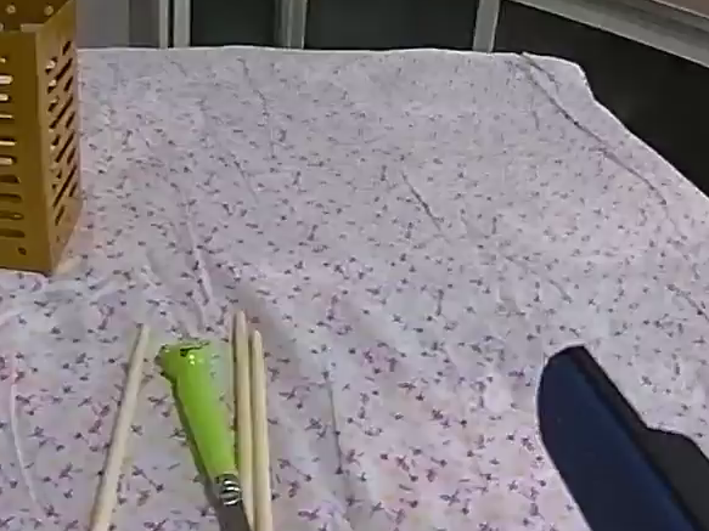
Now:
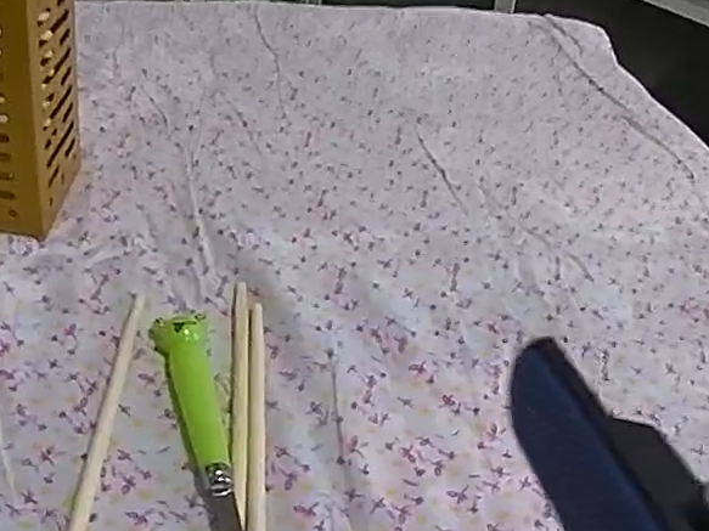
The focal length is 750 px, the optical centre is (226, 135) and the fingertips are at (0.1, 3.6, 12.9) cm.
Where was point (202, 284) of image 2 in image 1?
[203, 314]
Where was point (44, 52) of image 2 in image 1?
[51, 99]
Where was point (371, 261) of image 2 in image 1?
[361, 290]
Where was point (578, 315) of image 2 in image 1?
[557, 333]
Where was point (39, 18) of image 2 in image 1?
[47, 67]
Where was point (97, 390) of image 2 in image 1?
[110, 413]
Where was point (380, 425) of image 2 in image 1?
[374, 438]
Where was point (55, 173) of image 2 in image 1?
[60, 212]
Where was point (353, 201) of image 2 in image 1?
[342, 234]
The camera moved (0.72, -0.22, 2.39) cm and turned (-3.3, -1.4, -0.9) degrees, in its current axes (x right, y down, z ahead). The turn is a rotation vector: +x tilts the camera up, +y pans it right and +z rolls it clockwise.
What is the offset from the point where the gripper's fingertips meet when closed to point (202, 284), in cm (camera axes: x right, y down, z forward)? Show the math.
Match in image 1: (203, 314)
Lens distortion: small
Without the rotation = (203, 314) rotated by (3.3, 1.4, 0.9) degrees = (219, 269)
Parallax in x = 219 - 202 = 17 px
Pixels from centre = 219 - 226 = -7 px
Depth = (focal length × move right - pixels from centre × move ahead) / parallax = (750 × 0.72 - (-7) × 2.39) / 17 = (540 - (-16.73)) / 17 = 556.73 / 17 = 32.7 cm
Right of the camera = (x - centre x) × depth / focal length = (202 - 226) × 32.7 / 750 = -1.0 cm
Down from the camera = (y - centre y) × depth / focal length = (284 - 135) × 32.7 / 750 = 6.5 cm
Offset = (right, down, depth) - fingertips = (-1.0, 6.5, 32.7) - (0.1, 3.6, 12.9) = (-1.1, 2.9, 19.8) cm
Is that point where the fingertips would close? no
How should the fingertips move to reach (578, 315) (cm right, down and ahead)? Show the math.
Match in image 1: (557, 333)
Lens distortion: too large to triangulate
Estimated depth ≈ 31.2 cm
Right of the camera ≈ 16.3 cm
Down from the camera ≈ 8.3 cm
Offset = (right, down, depth) - fingertips = (16.3, 8.3, 31.2) - (0.1, 3.6, 12.9) = (16.2, 4.7, 18.3) cm
Is that point where the fingertips would close? no
